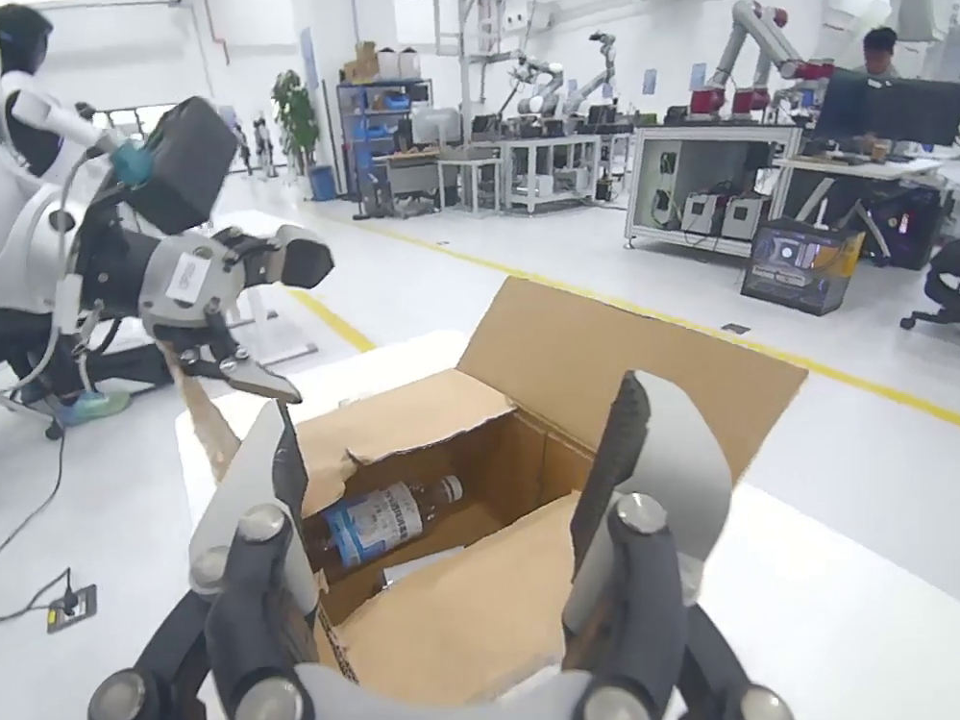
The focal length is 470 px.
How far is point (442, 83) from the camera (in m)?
6.571
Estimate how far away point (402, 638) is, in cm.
27.0
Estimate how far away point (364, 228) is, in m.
5.105
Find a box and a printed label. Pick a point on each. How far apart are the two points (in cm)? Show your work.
Box: at (515, 419), depth ≈ 44.7 cm
Printed label: at (379, 521), depth ≈ 47.4 cm
Gap across the image ≈ 17.1 cm
Depth gap = 47.4 - 44.7 = 2.7 cm
Distance = sqrt(gap across the image^2 + depth gap^2) = sqrt(17.1^2 + 2.7^2) = 17.3 cm
